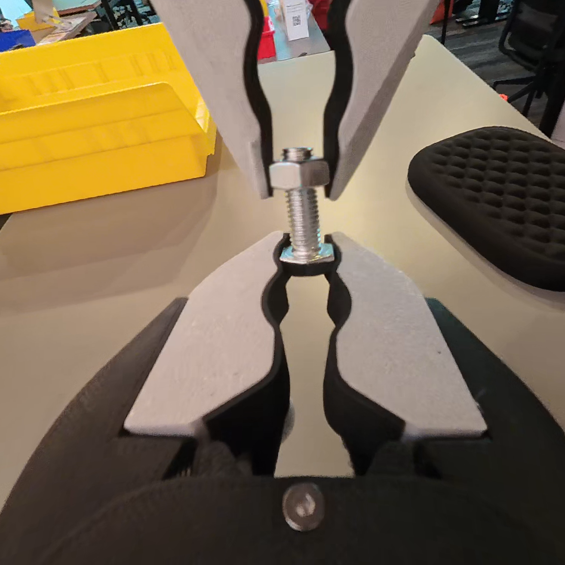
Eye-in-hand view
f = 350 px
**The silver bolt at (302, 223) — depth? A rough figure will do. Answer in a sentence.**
It's about 10 cm away.

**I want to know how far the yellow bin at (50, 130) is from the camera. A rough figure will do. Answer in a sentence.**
I'd say 32 cm.

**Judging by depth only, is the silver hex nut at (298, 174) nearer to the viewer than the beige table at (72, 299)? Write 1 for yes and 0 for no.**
1

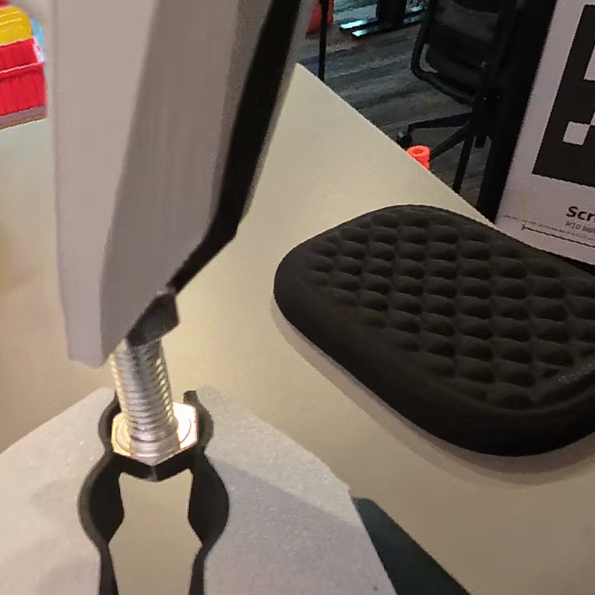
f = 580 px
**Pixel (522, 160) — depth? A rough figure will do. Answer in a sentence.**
It's about 75 cm away.

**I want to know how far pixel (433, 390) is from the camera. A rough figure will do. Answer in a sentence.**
I'd say 28 cm.

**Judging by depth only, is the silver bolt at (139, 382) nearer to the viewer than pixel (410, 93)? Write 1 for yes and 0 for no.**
1

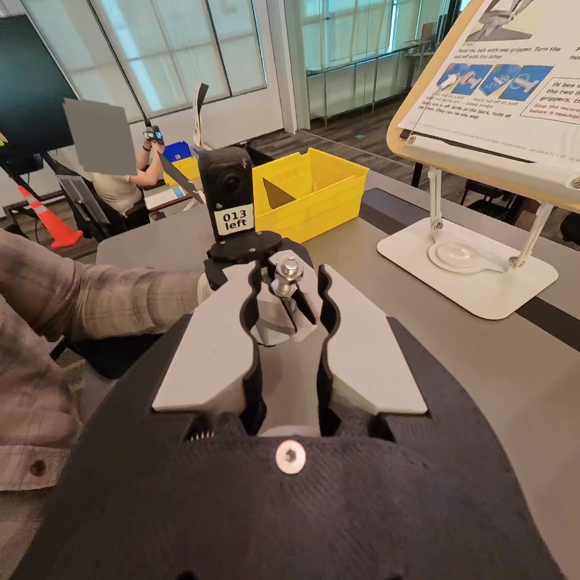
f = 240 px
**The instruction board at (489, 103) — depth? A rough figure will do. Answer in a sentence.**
It's about 29 cm away.

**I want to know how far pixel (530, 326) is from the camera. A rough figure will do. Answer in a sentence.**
I'd say 31 cm.

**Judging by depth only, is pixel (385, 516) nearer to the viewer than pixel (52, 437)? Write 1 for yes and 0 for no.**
1

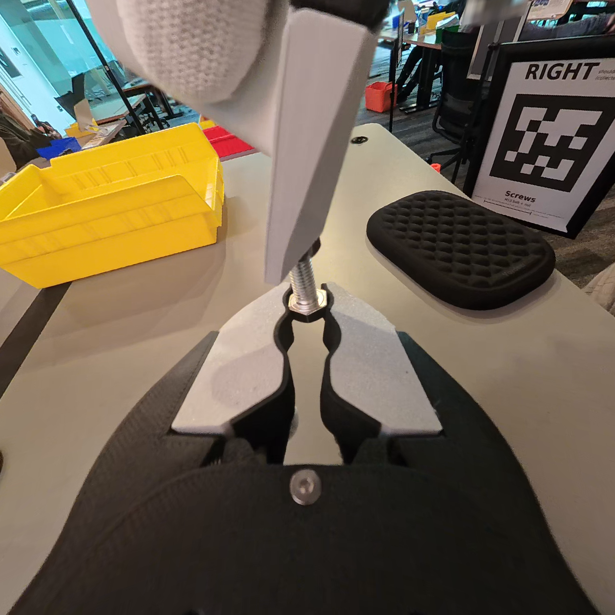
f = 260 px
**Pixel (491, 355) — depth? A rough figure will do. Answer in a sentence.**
It's about 21 cm away.

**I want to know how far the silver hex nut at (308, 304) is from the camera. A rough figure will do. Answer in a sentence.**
I'd say 11 cm.

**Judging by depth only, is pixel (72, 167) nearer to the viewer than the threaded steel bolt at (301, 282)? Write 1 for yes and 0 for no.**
0

